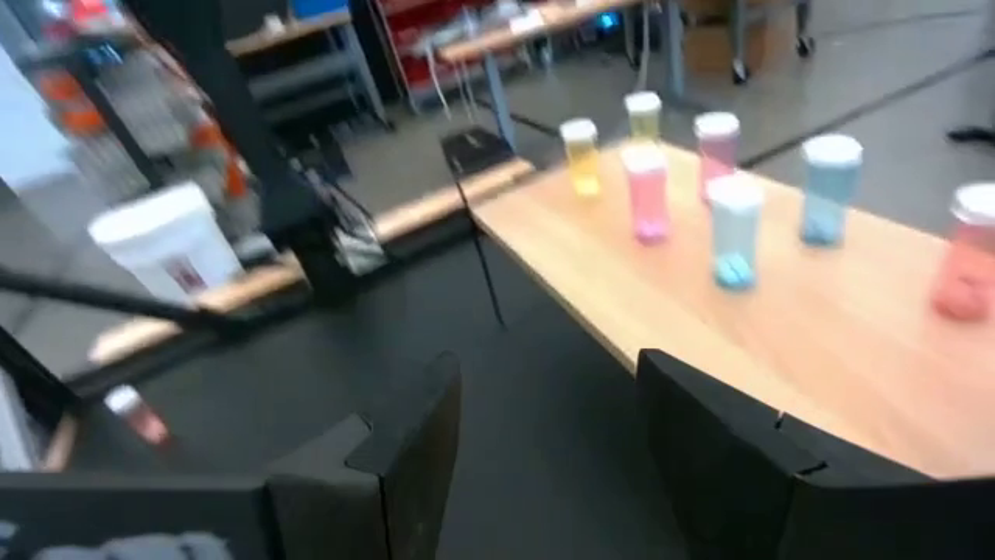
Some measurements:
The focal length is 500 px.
The blue bottle @ <834, 153> remains still. In the picture, must the pink medicine bottle @ <966, 280> travel down or up to get to it?
up
If the goal is to move the gripper toward the pink medicine bottle @ <966, 280>, is the correct sideways direction left or right?
right
The gripper should line up with the blue bottle @ <834, 153>; which way should it move sideways?
right
